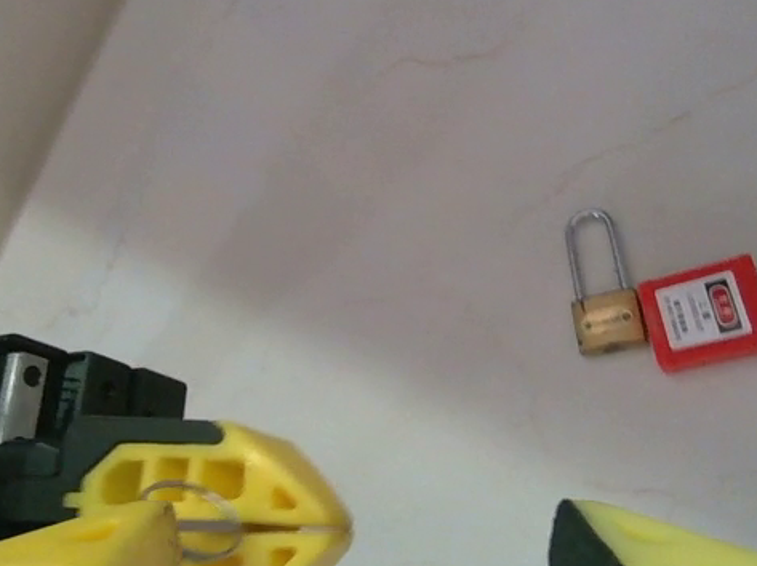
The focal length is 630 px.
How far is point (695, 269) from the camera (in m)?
0.26
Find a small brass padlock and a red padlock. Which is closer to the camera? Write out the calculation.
Small brass padlock: pixel (608, 317), depth ≈ 28.6 cm
Red padlock: pixel (708, 315), depth ≈ 25.6 cm
Comparison: 25.6 < 28.6
Answer: red padlock
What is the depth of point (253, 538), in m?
0.14
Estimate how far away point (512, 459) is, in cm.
30.3
